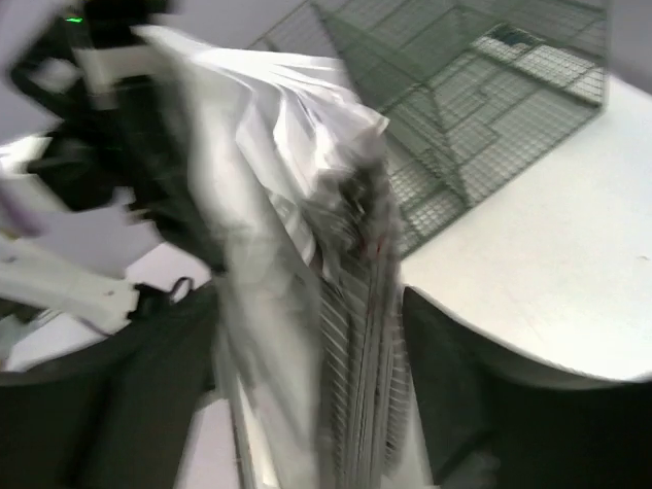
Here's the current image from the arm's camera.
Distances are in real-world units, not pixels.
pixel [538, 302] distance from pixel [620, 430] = 470 mm
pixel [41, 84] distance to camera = 286 mm
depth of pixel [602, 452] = 48 mm
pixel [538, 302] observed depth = 462 mm
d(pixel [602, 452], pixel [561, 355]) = 442 mm
